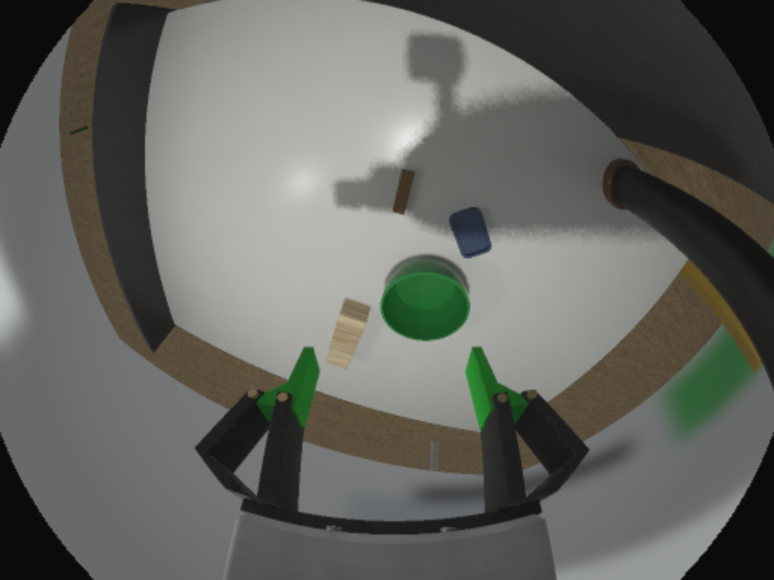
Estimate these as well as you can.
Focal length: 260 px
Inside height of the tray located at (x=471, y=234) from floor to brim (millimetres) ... 8
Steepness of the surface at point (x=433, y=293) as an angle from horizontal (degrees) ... 0
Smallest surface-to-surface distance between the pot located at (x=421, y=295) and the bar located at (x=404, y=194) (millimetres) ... 77
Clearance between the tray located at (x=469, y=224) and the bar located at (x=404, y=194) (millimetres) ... 69
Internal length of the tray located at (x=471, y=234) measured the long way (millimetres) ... 70
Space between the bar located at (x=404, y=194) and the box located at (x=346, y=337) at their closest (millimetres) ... 203
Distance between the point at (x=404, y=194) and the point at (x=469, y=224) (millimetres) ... 112
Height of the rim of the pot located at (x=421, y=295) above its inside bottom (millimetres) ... 66
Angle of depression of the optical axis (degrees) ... 53
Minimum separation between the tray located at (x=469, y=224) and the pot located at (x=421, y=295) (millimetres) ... 27
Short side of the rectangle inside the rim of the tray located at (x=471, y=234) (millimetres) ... 44
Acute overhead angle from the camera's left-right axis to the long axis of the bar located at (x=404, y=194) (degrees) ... 79
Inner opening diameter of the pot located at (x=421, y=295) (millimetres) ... 138
